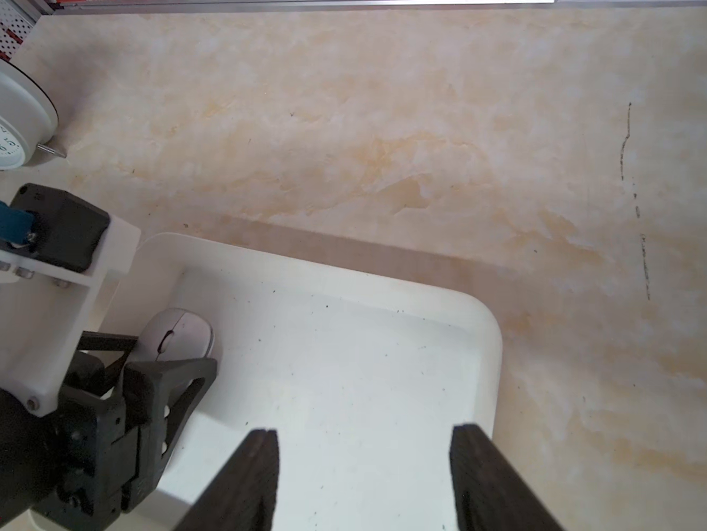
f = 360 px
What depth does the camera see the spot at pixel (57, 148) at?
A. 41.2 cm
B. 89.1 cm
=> A. 41.2 cm
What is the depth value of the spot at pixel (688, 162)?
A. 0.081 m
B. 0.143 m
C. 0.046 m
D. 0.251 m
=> D. 0.251 m
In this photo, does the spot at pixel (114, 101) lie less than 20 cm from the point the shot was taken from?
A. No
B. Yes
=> A. No
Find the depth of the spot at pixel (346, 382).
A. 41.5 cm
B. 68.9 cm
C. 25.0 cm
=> C. 25.0 cm
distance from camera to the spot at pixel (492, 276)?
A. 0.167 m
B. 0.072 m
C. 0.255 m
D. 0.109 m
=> C. 0.255 m
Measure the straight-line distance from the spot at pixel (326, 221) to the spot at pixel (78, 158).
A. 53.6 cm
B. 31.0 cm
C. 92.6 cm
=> B. 31.0 cm
